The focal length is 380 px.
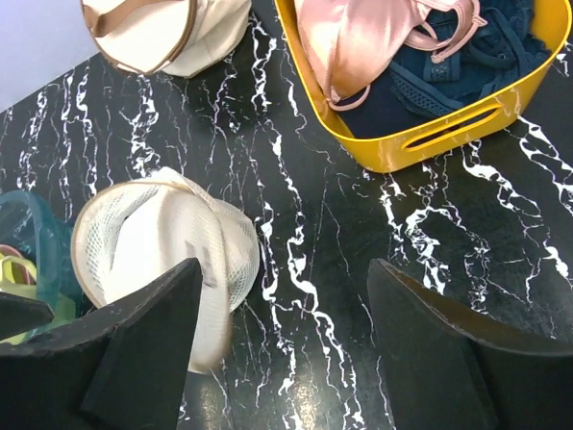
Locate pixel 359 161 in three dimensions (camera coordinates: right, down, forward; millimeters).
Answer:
(77, -57, 400)

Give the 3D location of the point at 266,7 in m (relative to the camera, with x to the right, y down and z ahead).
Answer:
(-0.029, -0.310, 0.561)

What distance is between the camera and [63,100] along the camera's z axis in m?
0.701

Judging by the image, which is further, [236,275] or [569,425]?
[236,275]

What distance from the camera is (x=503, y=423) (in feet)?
0.197

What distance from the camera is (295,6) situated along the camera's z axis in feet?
1.373

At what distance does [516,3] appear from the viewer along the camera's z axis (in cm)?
32.5

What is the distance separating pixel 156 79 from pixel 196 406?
1.616 ft

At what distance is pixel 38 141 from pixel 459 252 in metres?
0.734

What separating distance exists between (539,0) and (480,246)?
0.216m

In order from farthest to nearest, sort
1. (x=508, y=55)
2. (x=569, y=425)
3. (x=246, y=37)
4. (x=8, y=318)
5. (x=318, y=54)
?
(x=246, y=37)
(x=318, y=54)
(x=508, y=55)
(x=8, y=318)
(x=569, y=425)

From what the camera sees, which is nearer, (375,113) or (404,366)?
(404,366)

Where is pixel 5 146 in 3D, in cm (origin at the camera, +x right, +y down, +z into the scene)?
(-55.7, -13.5, 73.9)

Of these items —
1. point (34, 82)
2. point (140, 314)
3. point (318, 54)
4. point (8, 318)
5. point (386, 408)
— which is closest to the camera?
point (140, 314)

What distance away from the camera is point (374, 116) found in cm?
40.5

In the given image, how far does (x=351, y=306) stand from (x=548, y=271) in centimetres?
18.6

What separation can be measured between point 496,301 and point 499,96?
0.606 ft

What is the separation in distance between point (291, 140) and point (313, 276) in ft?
0.575

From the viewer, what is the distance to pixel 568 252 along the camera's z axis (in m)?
0.336

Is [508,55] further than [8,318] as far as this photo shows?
Yes

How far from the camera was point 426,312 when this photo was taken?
0.090 metres

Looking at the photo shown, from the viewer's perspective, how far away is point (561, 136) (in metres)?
0.363

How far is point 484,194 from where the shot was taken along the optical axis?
377mm
